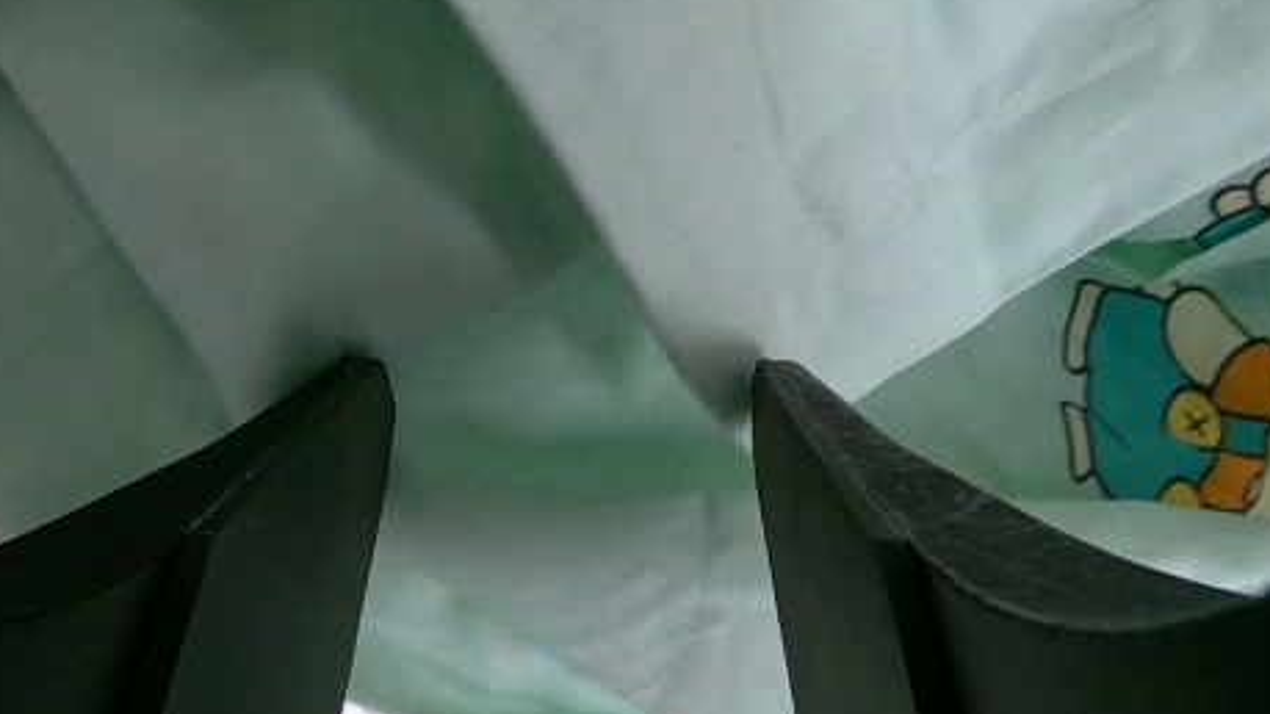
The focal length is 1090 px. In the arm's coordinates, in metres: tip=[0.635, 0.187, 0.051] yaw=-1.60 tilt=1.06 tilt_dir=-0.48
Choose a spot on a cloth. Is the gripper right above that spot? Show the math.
Cloth: pixel (731, 26)
Where the gripper would land: (565, 379)
Error right in the image ~ 0.000 m
Error up in the image ~ 0.043 m
Image right, in the arm's axes = (cos(yaw), sin(yaw)) = (cos(-1.60), sin(-1.60)) = (-0.029, -1.000)
Image up, in the arm's axes = (-sin(yaw), cos(yaw)) = (1.000, -0.029)
Move = error right * image right + error up * image up = 0.000 * (-0.029, -1.000) + 0.043 * (1.000, -0.029) = (0.043, -0.001) m
Goal = tip + move = (0.635, 0.187) + (0.043, -0.001) = (0.678, 0.186) m
Distance to move = sqrt(0.043**2 + (-0.001)**2) = 0.043 m
Lined up (within 0.02 m)? 0.043 >= 0.02, so no
